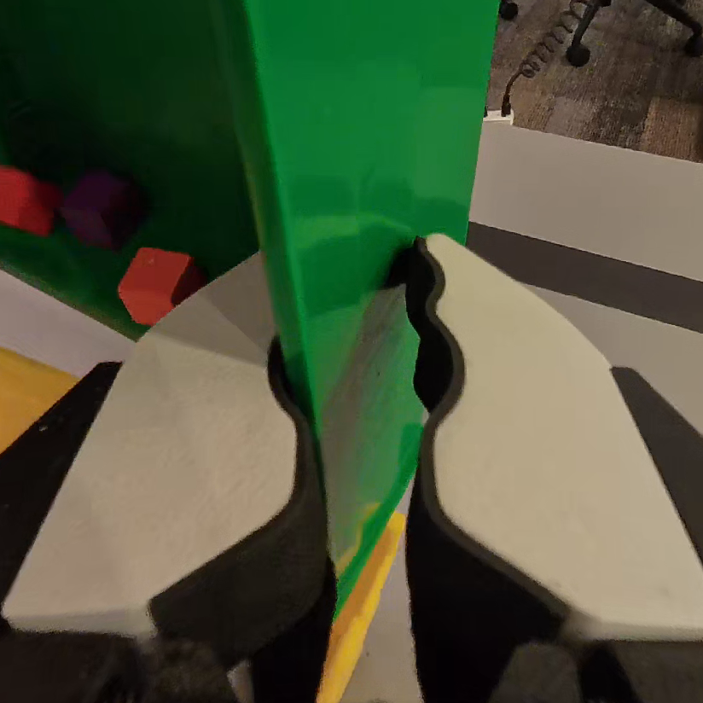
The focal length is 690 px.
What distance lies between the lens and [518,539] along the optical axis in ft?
0.235

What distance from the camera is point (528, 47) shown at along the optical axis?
2.130m

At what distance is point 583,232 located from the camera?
0.477 m

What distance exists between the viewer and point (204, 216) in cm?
20.8

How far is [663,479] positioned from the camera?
78mm

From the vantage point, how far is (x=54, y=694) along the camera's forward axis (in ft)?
0.197
